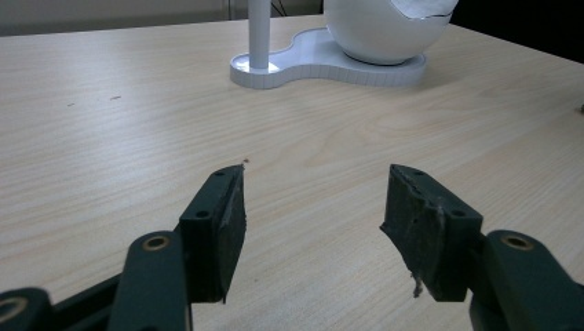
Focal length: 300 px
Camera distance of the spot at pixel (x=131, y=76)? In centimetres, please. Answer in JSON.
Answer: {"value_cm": 28.8}
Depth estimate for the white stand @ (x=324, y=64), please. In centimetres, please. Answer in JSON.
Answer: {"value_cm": 31.8}
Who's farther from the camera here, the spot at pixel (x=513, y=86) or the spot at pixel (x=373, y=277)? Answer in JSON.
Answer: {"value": "spot at pixel (x=513, y=86)"}
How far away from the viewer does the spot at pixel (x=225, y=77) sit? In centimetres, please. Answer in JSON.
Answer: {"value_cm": 30.3}
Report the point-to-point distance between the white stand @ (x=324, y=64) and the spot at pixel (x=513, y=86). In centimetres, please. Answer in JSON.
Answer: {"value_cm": 23.5}
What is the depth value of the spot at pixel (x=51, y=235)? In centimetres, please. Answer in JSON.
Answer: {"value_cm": 14.5}
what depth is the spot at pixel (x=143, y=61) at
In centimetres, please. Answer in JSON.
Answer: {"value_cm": 32.0}
